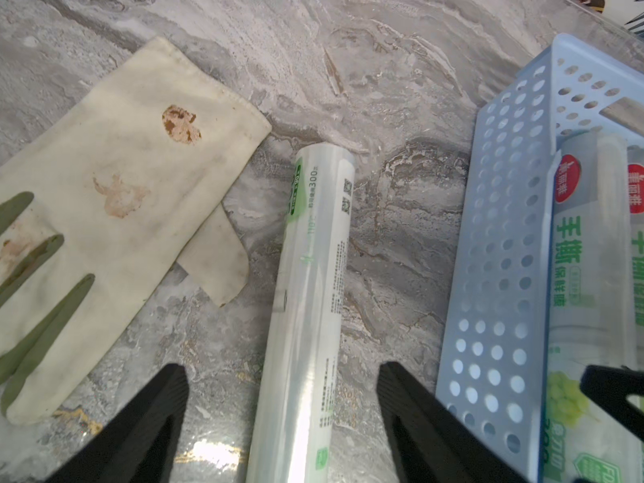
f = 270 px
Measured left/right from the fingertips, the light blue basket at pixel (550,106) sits 20.1 cm to the right.
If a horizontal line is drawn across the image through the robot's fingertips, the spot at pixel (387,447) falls below it.
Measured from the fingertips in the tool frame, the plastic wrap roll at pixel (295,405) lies 0.7 cm to the right, 7.1 cm down and 3.6 cm forward.
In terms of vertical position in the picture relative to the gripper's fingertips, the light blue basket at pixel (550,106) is further up.
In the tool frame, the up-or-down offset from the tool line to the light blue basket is 7.3 cm up.
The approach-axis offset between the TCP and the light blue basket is 15.6 cm.
